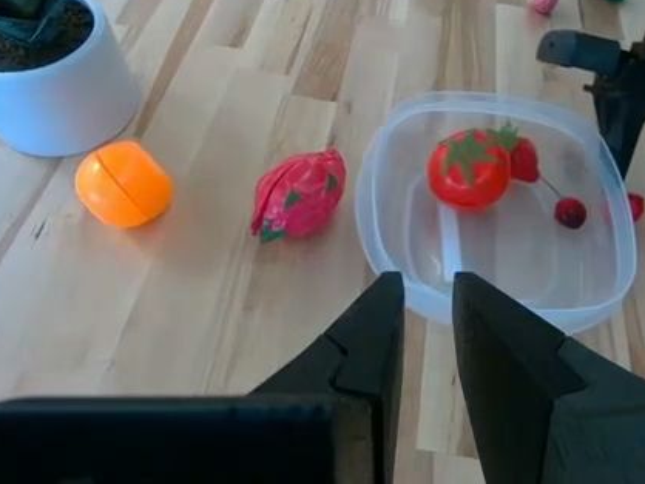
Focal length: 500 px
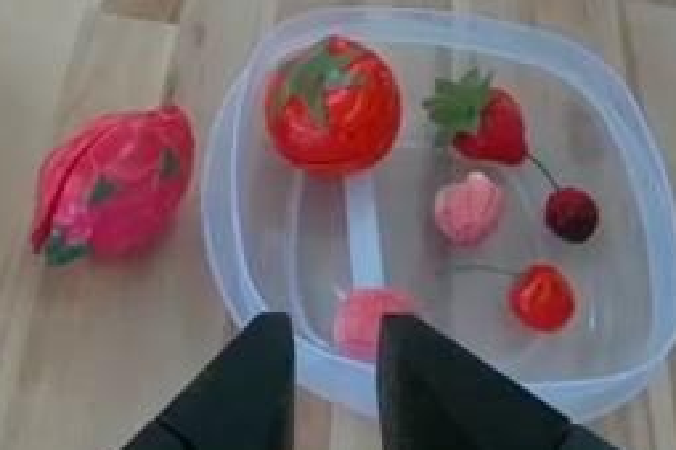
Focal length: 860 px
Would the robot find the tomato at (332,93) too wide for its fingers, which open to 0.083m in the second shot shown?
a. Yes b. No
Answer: b
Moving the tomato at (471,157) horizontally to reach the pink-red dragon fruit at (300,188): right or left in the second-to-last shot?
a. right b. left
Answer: b
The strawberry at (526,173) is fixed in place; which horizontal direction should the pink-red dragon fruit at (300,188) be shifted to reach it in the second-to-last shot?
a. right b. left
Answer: a
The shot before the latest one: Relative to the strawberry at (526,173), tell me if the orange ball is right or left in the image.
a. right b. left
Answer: b
